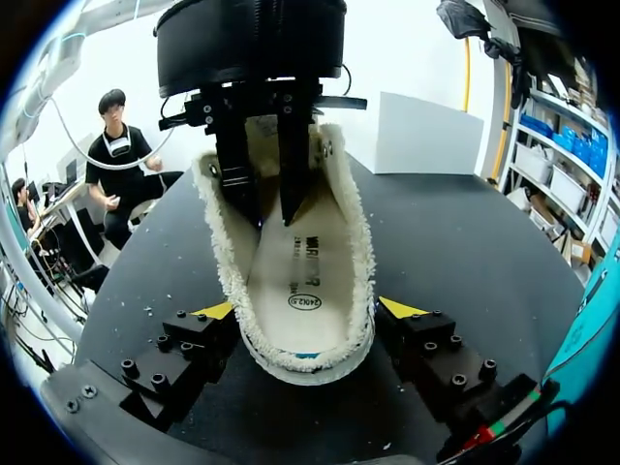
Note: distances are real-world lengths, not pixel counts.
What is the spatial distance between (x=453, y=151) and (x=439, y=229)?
243mm

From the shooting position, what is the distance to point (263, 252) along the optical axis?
0.455 feet

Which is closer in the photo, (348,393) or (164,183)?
(348,393)

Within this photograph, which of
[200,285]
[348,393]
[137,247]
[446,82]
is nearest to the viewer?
[348,393]

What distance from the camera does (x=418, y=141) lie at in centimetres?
30.0

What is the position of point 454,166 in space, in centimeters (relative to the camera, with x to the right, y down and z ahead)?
(30.5, -13.7, 34.3)

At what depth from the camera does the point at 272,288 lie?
11.3cm

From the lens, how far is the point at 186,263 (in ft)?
0.55

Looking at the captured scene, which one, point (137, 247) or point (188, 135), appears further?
point (188, 135)

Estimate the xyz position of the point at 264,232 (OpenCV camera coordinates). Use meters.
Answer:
(-0.036, 0.001, 0.156)

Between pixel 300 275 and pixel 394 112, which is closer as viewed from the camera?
pixel 300 275

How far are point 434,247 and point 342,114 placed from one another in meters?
0.36

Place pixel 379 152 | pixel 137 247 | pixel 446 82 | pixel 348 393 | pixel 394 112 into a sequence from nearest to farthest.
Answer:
pixel 348 393 < pixel 137 247 < pixel 394 112 < pixel 379 152 < pixel 446 82

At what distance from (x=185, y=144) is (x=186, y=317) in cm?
153.0

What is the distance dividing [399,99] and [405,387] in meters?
0.35

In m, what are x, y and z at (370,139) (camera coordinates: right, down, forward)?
(0.100, -0.155, 0.313)

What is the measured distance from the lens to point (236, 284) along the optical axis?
94 mm

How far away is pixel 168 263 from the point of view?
0.544 ft

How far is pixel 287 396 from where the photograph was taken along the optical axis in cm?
8.6

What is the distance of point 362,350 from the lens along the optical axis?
0.08 m

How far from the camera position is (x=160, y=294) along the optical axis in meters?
0.14

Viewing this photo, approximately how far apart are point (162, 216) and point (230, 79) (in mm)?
244

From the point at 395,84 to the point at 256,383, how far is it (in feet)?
5.10
